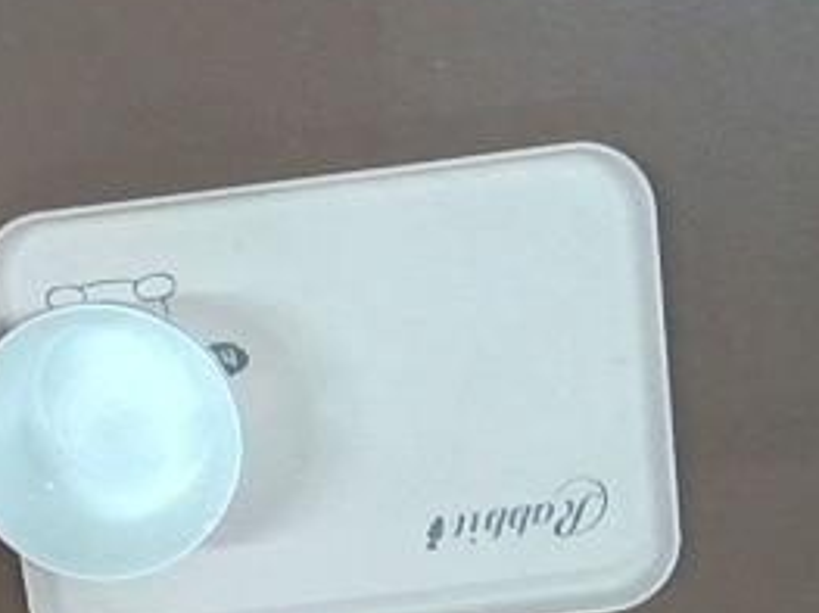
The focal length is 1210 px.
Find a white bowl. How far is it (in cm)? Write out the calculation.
Pixel: (98, 421)
Edges: (99, 303), (99, 577)
Apparent size = 577 - 303 = 274 px
True size ≈ 11.7 cm
Depth = focal length · true size / apparent size = 1210 · 11.7 / 274 = 51.7 cm
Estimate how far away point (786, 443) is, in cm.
55.8
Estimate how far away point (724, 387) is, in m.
0.554
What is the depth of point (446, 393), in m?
0.554
